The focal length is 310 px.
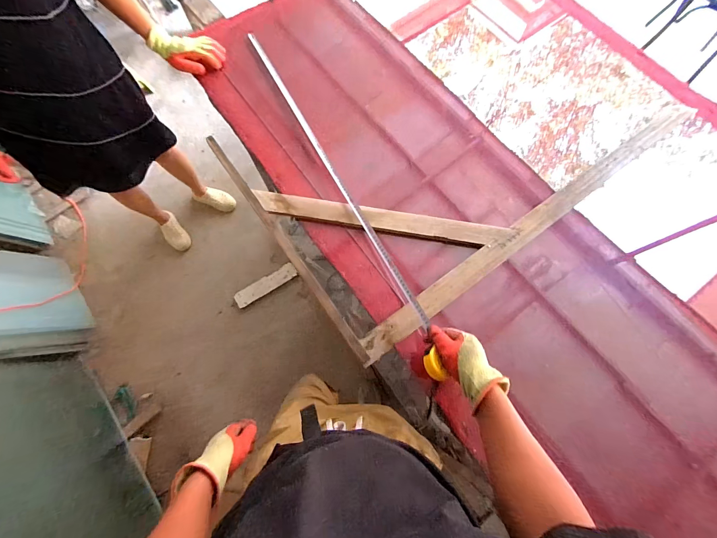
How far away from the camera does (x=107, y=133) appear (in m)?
1.100

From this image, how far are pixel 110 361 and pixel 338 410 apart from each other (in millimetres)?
1415

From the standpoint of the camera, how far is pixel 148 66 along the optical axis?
2.060m

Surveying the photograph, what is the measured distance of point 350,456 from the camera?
1.326 feet

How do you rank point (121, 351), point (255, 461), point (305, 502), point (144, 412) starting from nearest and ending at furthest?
point (305, 502) → point (255, 461) → point (144, 412) → point (121, 351)

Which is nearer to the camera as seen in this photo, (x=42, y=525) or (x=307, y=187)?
(x=307, y=187)

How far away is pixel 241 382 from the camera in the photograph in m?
1.506

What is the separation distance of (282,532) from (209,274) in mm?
1577

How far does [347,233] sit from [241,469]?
59.7 cm

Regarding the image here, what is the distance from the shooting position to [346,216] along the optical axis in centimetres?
82.1

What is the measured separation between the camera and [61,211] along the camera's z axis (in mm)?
1712

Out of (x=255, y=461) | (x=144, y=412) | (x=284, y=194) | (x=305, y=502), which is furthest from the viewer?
(x=144, y=412)

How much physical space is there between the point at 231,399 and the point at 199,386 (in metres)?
0.177

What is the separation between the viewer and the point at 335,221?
82.7 cm

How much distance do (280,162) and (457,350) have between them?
0.686 meters

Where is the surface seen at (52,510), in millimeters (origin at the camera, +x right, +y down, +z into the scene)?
(-1603, 1269, 1634)

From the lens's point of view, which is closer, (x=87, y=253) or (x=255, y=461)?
(x=255, y=461)

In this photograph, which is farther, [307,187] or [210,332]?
[210,332]

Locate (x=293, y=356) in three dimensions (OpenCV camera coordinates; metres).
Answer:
(-0.321, 0.432, 1.534)

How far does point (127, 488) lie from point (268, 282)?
41.10 inches

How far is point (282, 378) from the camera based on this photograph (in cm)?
150.0

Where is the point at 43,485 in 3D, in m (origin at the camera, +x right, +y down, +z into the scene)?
(-1.653, 1.133, 1.633)

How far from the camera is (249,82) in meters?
0.994
